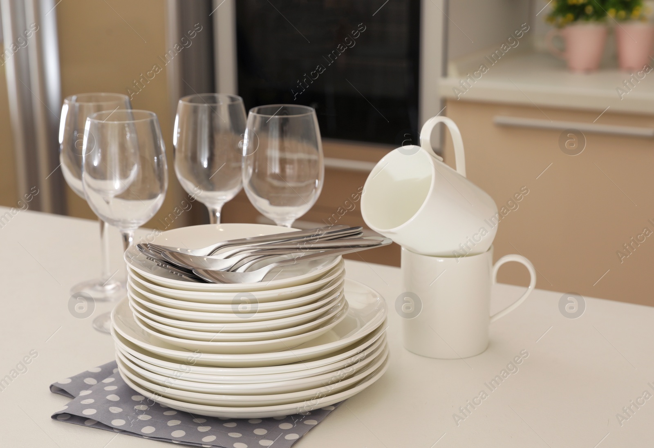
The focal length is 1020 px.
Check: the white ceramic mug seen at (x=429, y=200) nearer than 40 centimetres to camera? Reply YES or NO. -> NO
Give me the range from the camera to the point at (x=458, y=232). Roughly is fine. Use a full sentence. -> The z-distance from the camera to the point at (x=458, y=232) is 79 centimetres.
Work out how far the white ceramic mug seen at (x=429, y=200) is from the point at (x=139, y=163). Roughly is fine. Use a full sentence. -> The point at (x=139, y=163) lies at a distance from the white ceramic mug seen at (x=429, y=200) of about 25 centimetres.
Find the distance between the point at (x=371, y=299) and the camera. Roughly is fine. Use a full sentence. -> The distance between the camera and the point at (x=371, y=299) comes out to 83 centimetres.
